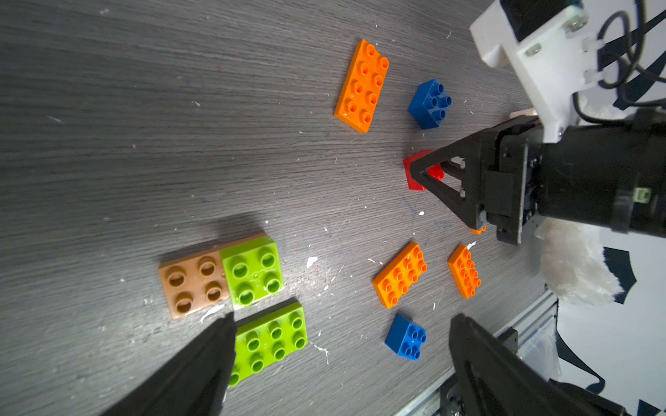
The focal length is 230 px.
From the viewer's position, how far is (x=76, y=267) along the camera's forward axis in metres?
0.12

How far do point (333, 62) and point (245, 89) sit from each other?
76 millimetres

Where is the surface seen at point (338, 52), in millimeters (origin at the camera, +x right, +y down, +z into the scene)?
(0, -115, 192)

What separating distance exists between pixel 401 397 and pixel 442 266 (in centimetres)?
15.0

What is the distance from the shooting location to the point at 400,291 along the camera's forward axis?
23.5 cm

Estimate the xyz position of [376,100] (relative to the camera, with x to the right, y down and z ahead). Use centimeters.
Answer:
(3.3, -8.1, 19.9)

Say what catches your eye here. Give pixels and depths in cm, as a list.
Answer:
- tan square plate (195,280): 14.2 cm

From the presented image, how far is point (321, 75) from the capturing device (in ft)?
0.61

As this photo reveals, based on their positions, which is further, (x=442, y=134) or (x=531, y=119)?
(x=442, y=134)

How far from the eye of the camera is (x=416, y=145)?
25.0 centimetres

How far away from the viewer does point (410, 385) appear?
0.909ft

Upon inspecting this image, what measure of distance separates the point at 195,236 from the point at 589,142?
0.763ft

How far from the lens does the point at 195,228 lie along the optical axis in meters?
0.15

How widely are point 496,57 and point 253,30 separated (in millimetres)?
161

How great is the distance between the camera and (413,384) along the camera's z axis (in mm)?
280

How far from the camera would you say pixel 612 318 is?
471 millimetres

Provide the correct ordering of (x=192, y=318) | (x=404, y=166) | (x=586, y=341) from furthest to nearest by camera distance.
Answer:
(x=586, y=341), (x=404, y=166), (x=192, y=318)

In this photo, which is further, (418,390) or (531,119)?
(418,390)
